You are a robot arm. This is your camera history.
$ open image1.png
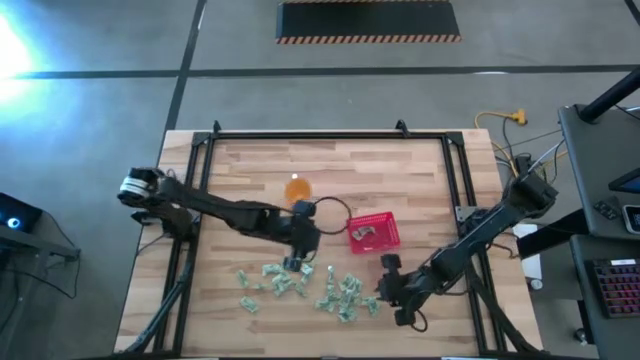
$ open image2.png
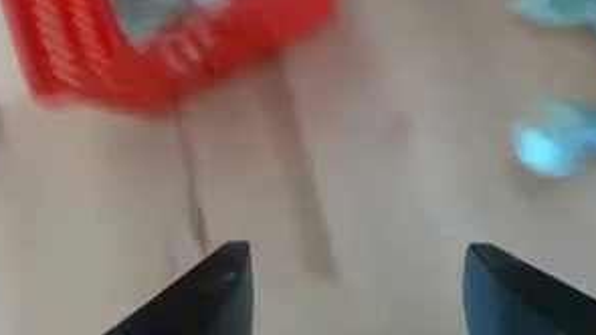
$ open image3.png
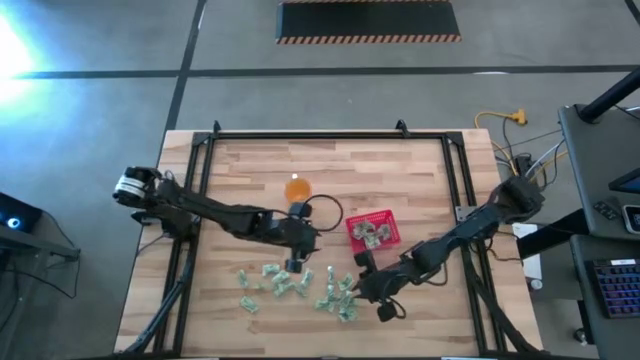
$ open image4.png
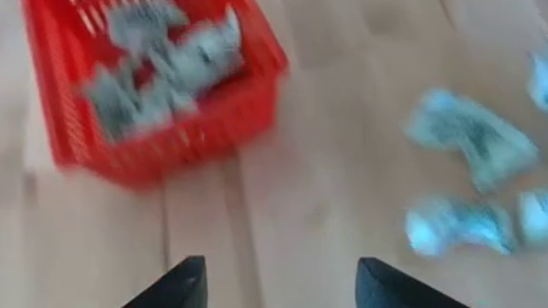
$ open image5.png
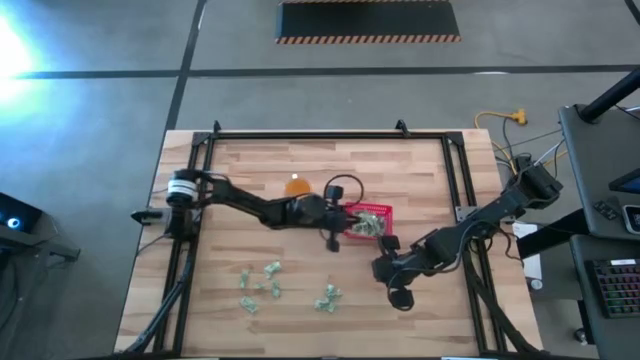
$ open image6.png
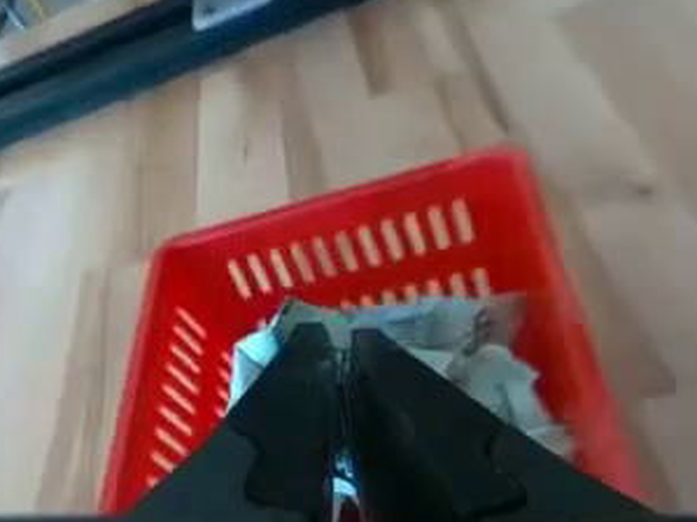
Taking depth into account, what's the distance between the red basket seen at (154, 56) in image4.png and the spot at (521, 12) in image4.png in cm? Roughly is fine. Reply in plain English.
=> That's roughly 21 cm.
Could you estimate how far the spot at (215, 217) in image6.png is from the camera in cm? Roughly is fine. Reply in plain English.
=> I'd say 33 cm.
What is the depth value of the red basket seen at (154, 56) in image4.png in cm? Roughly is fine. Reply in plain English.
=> Looks like 28 cm.
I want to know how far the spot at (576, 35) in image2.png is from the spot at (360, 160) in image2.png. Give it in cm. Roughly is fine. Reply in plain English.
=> I get 9 cm.
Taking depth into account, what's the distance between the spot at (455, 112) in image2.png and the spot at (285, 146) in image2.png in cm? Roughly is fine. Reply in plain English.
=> My estimate is 6 cm.
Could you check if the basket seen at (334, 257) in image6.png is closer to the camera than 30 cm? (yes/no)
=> Yes.
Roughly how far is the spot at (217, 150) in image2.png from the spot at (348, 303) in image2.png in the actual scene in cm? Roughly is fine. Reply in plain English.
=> Roughly 8 cm in a straight line.
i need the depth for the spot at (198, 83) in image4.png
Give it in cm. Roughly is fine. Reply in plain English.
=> Depth: 26 cm.
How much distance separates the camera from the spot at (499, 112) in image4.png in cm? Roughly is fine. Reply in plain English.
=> Maybe 24 cm.
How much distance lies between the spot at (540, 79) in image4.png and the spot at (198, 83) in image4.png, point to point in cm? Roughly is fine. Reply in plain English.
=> Roughly 17 cm.
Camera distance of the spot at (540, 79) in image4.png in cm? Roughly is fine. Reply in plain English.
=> The camera is 22 cm from the spot at (540, 79) in image4.png.
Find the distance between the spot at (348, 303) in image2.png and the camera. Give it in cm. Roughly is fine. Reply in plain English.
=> I'd say 22 cm.
